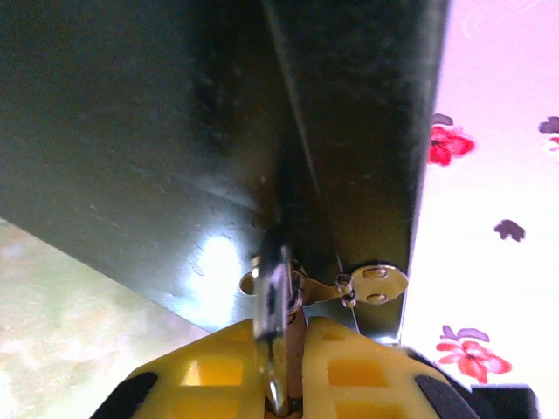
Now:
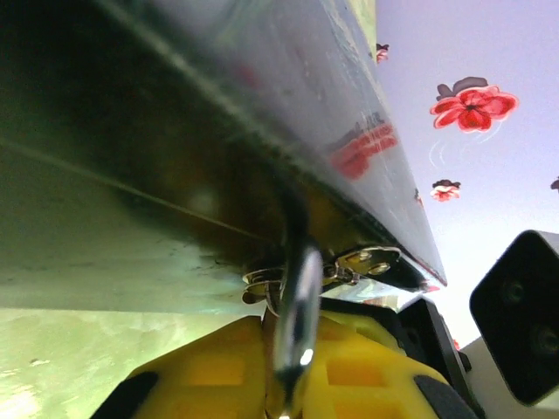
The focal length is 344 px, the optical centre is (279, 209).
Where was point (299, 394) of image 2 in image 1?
moved
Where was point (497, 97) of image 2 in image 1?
[459, 137]
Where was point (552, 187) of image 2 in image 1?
[495, 229]
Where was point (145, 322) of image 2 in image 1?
[84, 349]
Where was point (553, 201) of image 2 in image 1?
[493, 242]
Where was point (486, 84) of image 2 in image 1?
[451, 123]
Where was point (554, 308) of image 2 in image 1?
out of view
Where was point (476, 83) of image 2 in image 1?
[442, 120]
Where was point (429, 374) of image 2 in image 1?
on the gripper
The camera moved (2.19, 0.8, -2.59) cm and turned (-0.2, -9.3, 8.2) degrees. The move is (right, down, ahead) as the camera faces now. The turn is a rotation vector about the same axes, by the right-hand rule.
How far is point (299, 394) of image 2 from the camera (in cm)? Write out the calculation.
In image 1: it moved, so can't triangulate
Depth ≈ 6.0 cm
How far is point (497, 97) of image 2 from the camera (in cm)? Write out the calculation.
In image 1: (459, 137)
Lens distortion: small
With the camera's turn undone = (459, 137) rotated by (0.2, 9.3, -8.2) degrees = (523, 96)
Disparity in x = 523 − 497 = 26 px
Pixels from centre = 523 − 279 = 244 px
Depth = (focal length × move right − pixels from centre × move ahead) ÷ disparity = (344 × 2.19 − 244 × (-2.59)) ÷ 26 = (753.36 − (-631.96)) ÷ 26 = 1385.32 ÷ 26 = 53.3 cm
